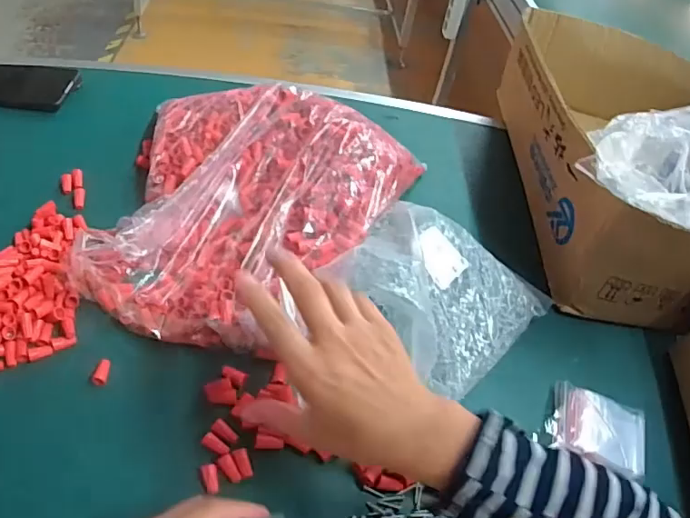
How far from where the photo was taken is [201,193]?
49.8 centimetres

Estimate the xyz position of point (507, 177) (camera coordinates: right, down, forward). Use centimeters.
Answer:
(21.7, -10.2, 70.9)

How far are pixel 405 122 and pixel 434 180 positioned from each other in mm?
116

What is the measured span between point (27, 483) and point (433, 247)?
0.400 m

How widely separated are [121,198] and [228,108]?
15.6cm

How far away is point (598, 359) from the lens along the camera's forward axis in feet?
1.813

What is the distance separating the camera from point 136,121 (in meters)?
0.624

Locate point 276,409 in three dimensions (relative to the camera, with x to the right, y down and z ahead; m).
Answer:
(-0.042, 0.099, 0.356)

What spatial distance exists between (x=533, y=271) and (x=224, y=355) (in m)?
0.354

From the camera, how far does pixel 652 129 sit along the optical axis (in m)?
0.488

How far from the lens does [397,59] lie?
2176 millimetres

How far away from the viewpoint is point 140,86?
662mm

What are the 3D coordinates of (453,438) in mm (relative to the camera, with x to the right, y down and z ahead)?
(68, 104, 315)

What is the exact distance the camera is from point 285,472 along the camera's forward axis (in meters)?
0.415

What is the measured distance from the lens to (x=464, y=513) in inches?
12.00

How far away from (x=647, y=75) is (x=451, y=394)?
2.024ft

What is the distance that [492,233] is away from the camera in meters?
0.629
